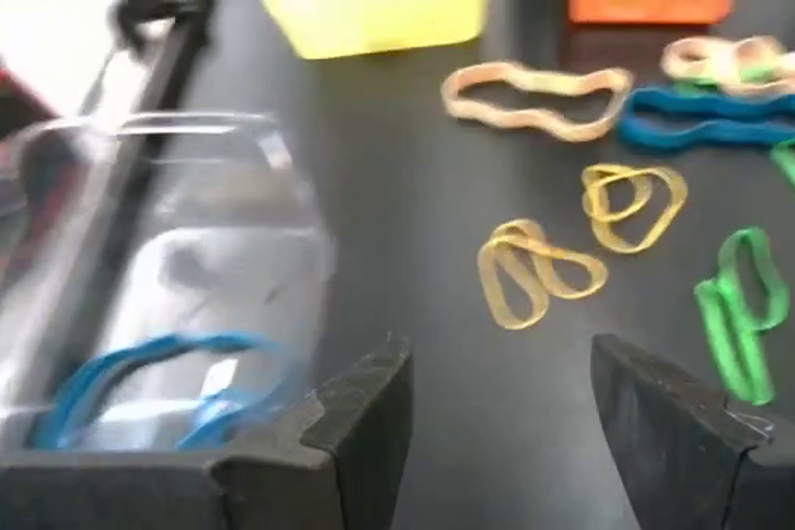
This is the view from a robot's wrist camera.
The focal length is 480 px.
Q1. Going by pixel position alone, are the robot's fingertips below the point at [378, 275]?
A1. yes

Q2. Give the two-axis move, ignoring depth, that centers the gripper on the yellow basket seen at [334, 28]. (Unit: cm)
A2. left: 12.2; up: 11.2

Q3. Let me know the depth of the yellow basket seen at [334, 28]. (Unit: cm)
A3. 41.3

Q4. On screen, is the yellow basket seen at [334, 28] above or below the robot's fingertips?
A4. above

